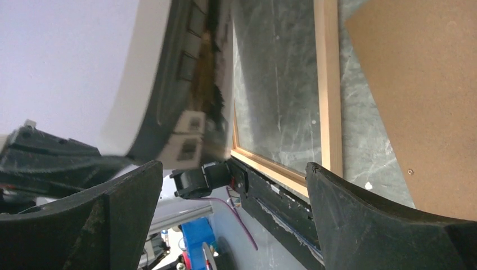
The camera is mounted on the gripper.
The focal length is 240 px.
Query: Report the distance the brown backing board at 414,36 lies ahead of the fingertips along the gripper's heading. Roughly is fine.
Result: 110 mm
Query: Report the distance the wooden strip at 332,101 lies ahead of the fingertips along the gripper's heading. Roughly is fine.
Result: 128 mm
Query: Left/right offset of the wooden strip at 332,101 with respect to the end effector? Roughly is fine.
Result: 108 mm right
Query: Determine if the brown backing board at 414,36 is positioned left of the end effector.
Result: No
